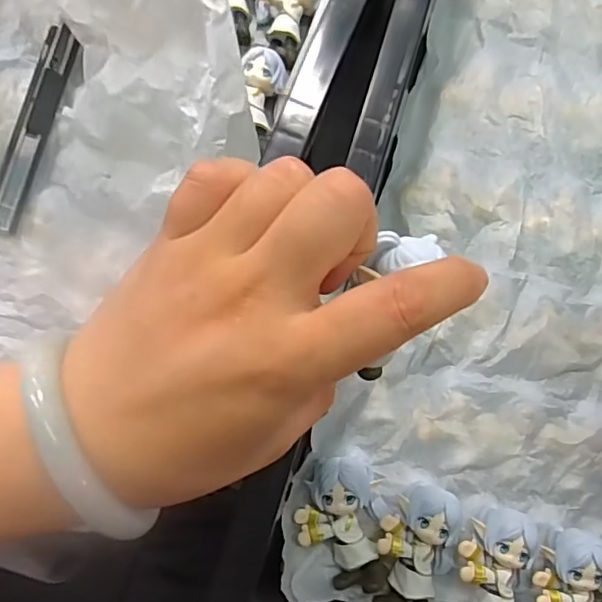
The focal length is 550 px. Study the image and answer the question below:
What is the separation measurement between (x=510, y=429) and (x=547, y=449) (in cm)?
2.3

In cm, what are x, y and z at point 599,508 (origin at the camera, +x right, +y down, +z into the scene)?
(16.4, 11.4, 27.1)

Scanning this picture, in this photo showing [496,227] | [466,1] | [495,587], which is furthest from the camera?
[466,1]

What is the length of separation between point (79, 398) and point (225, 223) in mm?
61

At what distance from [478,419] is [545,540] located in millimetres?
69

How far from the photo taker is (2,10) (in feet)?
1.081

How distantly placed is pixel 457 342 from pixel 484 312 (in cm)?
2.2

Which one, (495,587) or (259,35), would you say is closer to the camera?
(495,587)

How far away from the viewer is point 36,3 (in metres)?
0.336

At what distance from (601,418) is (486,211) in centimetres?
13.1

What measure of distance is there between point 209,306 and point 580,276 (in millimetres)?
240

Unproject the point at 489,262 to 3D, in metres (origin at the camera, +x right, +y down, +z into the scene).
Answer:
(0.109, -0.020, 0.297)

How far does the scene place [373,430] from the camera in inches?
11.08

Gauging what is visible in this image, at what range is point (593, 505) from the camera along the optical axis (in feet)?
0.892

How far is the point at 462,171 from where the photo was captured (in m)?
0.308

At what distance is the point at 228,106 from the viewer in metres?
0.263

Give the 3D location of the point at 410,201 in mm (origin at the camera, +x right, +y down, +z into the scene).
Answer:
(66, -54, 310)

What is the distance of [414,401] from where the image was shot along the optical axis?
29.2 cm

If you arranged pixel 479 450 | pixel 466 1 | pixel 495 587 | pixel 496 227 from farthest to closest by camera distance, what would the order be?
pixel 466 1 > pixel 496 227 > pixel 479 450 > pixel 495 587

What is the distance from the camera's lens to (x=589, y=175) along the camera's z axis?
313 mm

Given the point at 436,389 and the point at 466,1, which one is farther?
the point at 466,1

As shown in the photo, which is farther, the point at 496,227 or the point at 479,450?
the point at 496,227

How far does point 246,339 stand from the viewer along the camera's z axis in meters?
0.143
